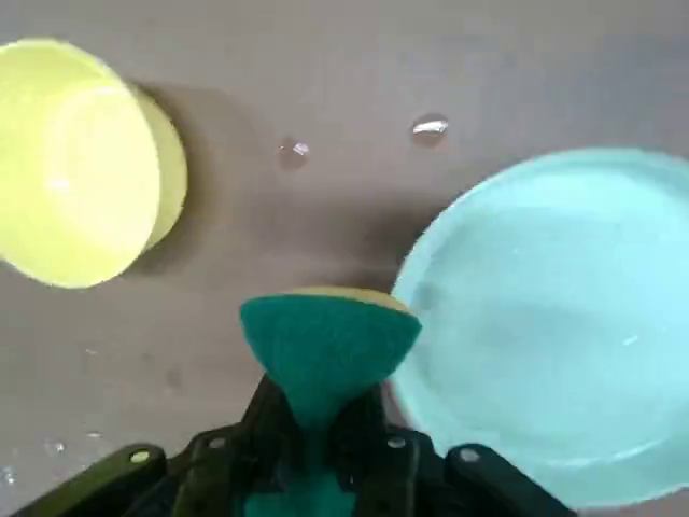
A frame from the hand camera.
> what is distance between the pale blue-green round plate near (x=560, y=324) and the pinched green-and-yellow sponge near (x=328, y=345)
Tell me briefly.
It's about 0.149 meters.
> what is distance between pixel (x=336, y=24) and the small round yellow dish near (x=81, y=162)
Tell me briefly.
It's about 0.167 meters.
> what is distance between pixel (x=281, y=180) and pixel (x=346, y=175)
Tell me briefly.
It's about 0.036 meters.
> what is distance between pixel (x=17, y=278) and pixel (x=438, y=81)
Tell me briefly.
It's about 0.295 meters.
